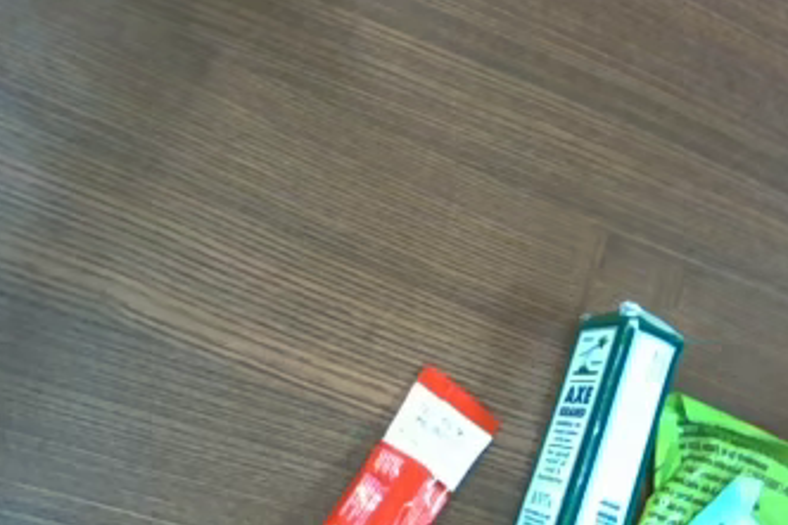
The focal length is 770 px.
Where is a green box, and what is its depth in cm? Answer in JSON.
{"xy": [577, 516], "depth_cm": 24.9}
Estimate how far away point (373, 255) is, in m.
0.277
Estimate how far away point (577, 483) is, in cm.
25.2
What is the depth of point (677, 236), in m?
0.312
